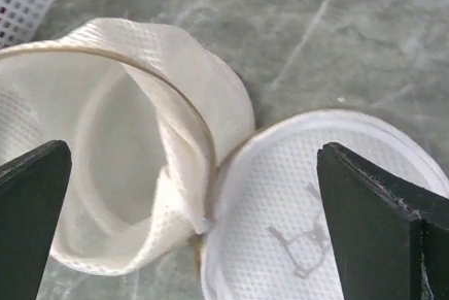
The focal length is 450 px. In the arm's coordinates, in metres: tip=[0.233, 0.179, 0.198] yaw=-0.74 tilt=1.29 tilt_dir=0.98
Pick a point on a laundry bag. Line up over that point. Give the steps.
Laundry bag: at (121, 90)
Going straight down, the gripper lands at: (324, 212)
Offset right in the picture: about -0.168 m
Offset up in the picture: about 0.115 m
Picture right, in the arm's axes = (cos(yaw), sin(yaw)) = (cos(-0.74), sin(-0.74)) = (0.738, -0.674)
Picture up, in the arm's axes = (-sin(yaw), cos(yaw)) = (0.674, 0.738)
Move = offset right * picture right + offset up * picture up = -0.168 * (0.738, -0.674) + 0.115 * (0.674, 0.738) = (-0.046, 0.198) m
Goal = tip + move = (0.233, 0.179) + (-0.046, 0.198) = (0.187, 0.377) m
Distance to move = sqrt((-0.046)^2 + 0.198^2) = 0.203 m
Lined up already (within 0.02 m)? 0.203 >= 0.02, so no
